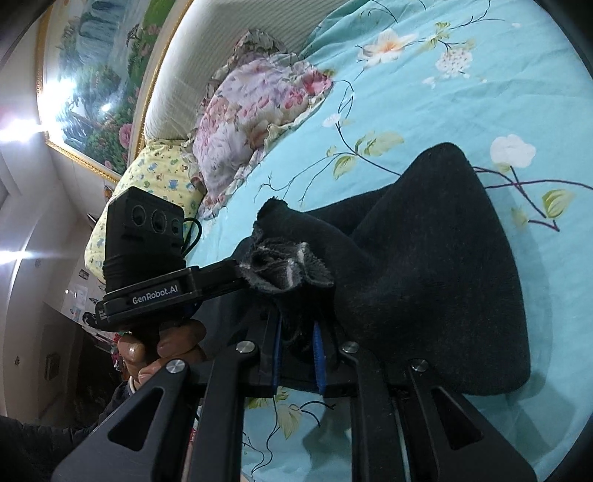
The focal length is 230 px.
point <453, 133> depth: 4.7in
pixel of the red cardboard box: not found
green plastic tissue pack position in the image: green plastic tissue pack not found
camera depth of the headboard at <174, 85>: 18.0in
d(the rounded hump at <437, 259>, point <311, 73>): 16.7in
